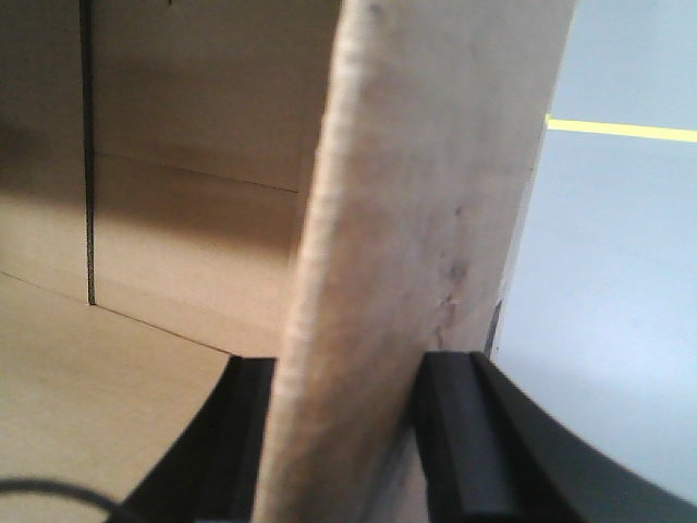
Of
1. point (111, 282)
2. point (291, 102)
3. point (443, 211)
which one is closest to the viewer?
point (443, 211)

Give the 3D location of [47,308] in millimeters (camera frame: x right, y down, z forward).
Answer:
(-226, 50, 406)

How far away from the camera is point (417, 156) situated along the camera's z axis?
84 mm

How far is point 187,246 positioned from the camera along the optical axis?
14.85 inches

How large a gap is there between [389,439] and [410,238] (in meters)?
0.038

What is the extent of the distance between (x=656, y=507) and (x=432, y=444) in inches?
1.35

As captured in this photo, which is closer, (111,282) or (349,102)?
(349,102)

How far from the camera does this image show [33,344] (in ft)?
1.175

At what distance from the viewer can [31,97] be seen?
405 millimetres

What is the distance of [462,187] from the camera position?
11.3 cm

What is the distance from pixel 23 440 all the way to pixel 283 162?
202mm

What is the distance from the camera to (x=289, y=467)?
0.071 m

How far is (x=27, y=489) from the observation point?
22.3 cm

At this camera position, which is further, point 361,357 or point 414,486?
point 414,486

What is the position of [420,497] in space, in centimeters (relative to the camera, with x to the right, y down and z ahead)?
(2.0, 7.1, 15.0)

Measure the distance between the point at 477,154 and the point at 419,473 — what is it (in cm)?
8.0

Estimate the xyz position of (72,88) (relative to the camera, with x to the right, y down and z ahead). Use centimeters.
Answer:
(-20.0, -11.1, 39.2)

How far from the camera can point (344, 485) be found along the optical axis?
83 mm

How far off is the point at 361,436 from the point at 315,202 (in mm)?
39

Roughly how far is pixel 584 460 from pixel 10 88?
0.470m

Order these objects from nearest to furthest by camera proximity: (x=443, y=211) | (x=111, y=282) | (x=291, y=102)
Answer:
(x=443, y=211) → (x=291, y=102) → (x=111, y=282)

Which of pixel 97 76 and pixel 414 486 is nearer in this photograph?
pixel 414 486

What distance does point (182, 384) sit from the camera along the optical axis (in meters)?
0.336
